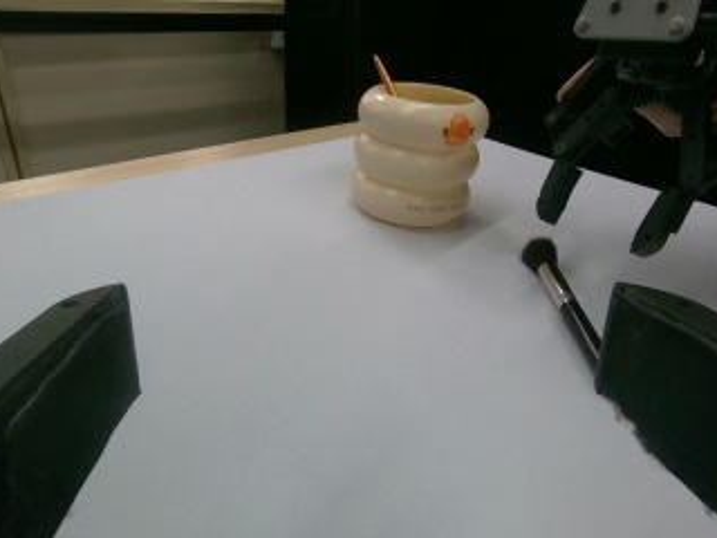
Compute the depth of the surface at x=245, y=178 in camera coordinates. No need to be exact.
457 mm
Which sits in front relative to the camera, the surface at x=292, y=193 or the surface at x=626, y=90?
the surface at x=626, y=90
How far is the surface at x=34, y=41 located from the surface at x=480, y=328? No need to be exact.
1438 mm
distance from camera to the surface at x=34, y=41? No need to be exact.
1195 mm
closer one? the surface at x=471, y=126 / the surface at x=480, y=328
the surface at x=480, y=328
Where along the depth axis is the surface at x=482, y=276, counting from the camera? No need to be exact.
348 mm
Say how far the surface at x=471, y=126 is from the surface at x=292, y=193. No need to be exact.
164 mm
